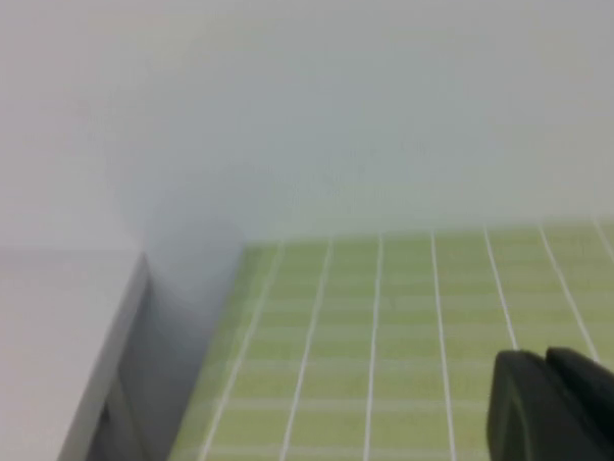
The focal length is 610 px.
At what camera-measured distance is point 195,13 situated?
1.685 feet

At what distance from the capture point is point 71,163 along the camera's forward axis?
1.903 ft

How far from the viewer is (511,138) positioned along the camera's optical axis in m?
0.543

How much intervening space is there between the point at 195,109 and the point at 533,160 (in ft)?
0.994

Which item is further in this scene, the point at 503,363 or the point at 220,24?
the point at 220,24

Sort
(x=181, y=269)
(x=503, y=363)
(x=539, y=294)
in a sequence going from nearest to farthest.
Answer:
1. (x=503, y=363)
2. (x=539, y=294)
3. (x=181, y=269)

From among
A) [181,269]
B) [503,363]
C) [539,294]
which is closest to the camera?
[503,363]

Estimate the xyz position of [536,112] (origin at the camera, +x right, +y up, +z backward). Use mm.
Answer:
(195, 100, -532)

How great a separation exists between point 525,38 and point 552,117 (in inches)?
2.87

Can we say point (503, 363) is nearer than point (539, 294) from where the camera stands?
Yes

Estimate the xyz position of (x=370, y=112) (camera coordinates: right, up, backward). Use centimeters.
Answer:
(5.6, 10.3, -54.1)

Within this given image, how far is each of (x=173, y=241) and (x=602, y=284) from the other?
1.261 ft

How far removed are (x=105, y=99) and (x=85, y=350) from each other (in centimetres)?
22.4

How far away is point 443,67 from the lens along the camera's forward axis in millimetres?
519

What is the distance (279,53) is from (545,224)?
0.875 ft

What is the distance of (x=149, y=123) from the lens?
559 mm

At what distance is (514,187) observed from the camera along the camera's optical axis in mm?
563

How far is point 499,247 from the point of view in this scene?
1.668 feet

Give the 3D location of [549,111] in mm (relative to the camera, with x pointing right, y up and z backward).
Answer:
(205, 101, -531)

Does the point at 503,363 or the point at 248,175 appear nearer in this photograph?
the point at 503,363

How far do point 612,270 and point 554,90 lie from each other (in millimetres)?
161

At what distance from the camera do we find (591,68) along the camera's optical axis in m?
0.513

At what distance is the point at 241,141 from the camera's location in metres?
0.560
